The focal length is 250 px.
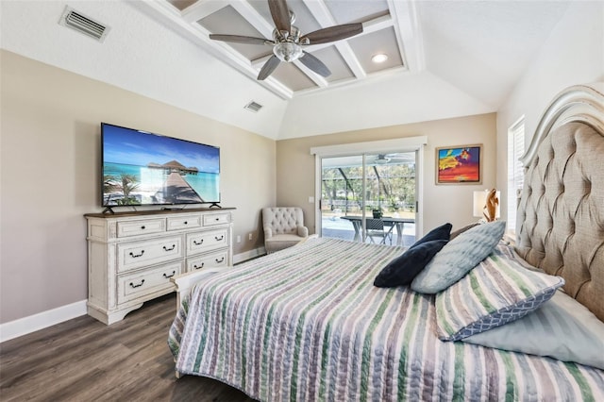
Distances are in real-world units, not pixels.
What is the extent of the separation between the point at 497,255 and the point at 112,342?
9.53 feet

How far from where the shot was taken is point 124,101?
288cm

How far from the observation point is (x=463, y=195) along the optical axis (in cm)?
382

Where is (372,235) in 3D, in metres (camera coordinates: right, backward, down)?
(1.32, -4.65, 0.65)

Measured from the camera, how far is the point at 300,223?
4.93 m

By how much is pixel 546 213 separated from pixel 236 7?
2.82 meters

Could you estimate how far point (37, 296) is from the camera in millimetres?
2283

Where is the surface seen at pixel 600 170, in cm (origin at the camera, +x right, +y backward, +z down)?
(125, -103, -13)

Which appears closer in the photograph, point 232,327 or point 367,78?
point 232,327

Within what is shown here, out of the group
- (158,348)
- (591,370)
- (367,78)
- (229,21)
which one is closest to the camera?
(591,370)

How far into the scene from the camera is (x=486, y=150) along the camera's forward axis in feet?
11.9

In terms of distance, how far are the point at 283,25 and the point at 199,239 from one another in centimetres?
253

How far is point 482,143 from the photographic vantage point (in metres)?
3.66

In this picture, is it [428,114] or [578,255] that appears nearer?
[578,255]

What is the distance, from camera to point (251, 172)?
477 cm

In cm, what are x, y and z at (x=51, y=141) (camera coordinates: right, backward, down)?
(-238, -234, -57)

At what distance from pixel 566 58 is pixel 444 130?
8.12ft

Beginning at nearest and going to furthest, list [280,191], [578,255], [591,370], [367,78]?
[591,370] → [578,255] → [367,78] → [280,191]

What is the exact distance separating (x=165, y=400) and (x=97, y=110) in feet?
9.27

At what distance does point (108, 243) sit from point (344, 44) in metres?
3.20

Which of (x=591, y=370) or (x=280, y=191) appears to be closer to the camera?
(x=591, y=370)

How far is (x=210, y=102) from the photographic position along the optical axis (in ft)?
12.0

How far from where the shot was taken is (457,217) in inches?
153
